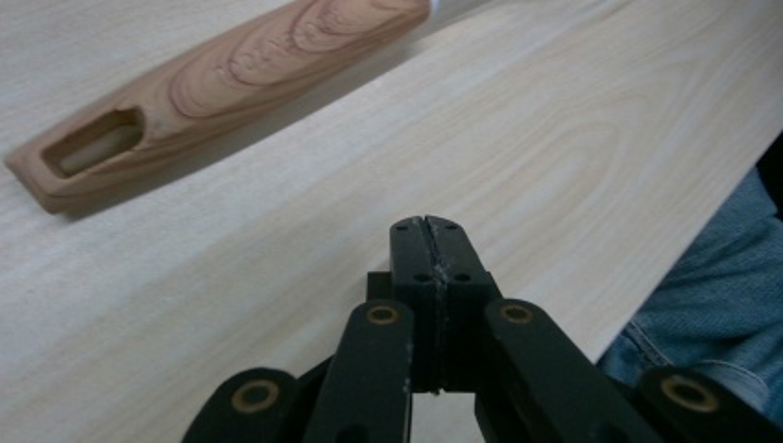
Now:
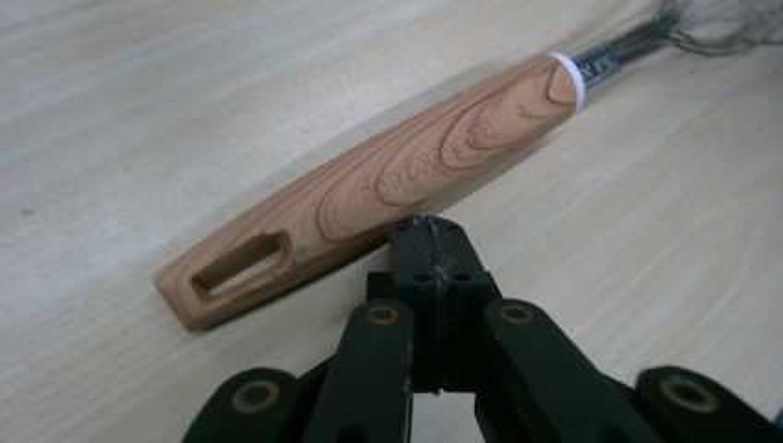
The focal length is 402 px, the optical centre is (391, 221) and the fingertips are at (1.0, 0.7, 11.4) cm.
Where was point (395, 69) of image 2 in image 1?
out of view
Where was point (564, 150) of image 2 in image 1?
[432, 53]
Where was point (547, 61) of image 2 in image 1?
out of view
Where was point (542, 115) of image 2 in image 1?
[393, 6]
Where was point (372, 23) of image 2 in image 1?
out of view
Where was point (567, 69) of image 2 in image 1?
out of view
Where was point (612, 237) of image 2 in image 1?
[480, 133]
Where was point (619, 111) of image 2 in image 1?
[487, 24]
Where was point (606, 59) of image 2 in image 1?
out of view
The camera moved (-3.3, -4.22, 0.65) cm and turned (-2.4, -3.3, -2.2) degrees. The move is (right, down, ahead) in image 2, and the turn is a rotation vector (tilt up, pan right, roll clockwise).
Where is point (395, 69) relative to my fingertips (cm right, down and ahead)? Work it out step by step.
In image 1: out of view, so can't triangulate
Depth ≈ 12.3 cm
Right of the camera = (x − centre x) × depth ÷ focal length = (395 − 391) × 12.3 ÷ 402 = 0.1 cm
Down from the camera = (y − centre y) × depth ÷ focal length = (69 − 221) × 12.3 ÷ 402 = -4.7 cm
From the fingertips = (right, down, depth) − fingertips = (0.1, -4.7, 12.3) − (1.0, 0.7, 11.4) = (-0.9, -5.4, 0.9) cm
Between the fingers? no
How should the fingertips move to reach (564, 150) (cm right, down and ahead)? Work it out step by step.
In image 1: (432, 53)
Lens distortion: small
With the camera's turn undone = (432, 53) rotated by (2.4, 3.3, 2.2) degrees = (463, 34)
Shift in y = 34 − 150 = -116 px
Pixels from centre = 34 − 221 = -187 px
Depth = (focal length × move down − pixels from centre × move ahead) ÷ shift = (402 × (-4.22) − (-187) × 0.65) ÷ (-116) = (-1696.44 − (-121.55)) ÷ (-116) = -1574.89 ÷ (-116) = 13.6 cm
Right of the camera = (x − centre x) × depth ÷ focal length = (564 − 391) × 13.6 ÷ 402 = 5.9 cm
Down from the camera = (y − centre y) × depth ÷ focal length = (150 − 221) × 13.6 ÷ 402 = -2.4 cm
From the fingertips = (right, down, depth) − fingertips = (5.9, -2.4, 13.6) − (1.0, 0.7, 11.4) = (4.9, -3.1, 2.2) cm
Between the fingers? no
